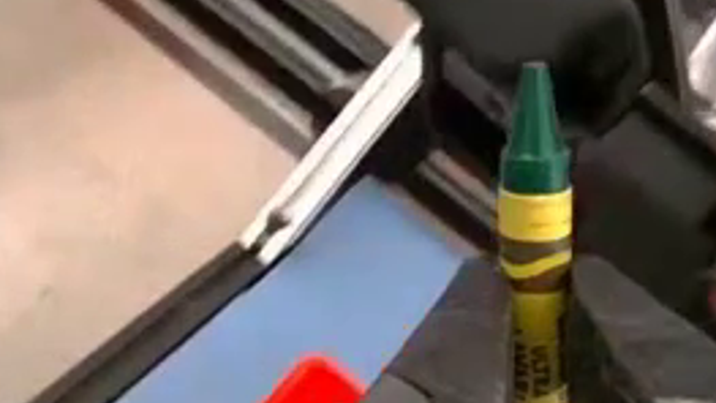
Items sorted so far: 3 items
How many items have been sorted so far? 3 items
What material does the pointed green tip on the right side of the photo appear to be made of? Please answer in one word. Wax
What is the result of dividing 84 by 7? The result is 12.
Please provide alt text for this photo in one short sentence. A green crayon in a yellow wrapper is held upright between dark gripper fingers.
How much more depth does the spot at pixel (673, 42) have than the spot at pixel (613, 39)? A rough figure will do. 24 centimetres
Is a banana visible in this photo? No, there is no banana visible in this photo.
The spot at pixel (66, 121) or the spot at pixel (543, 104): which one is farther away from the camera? the spot at pixel (66, 121)
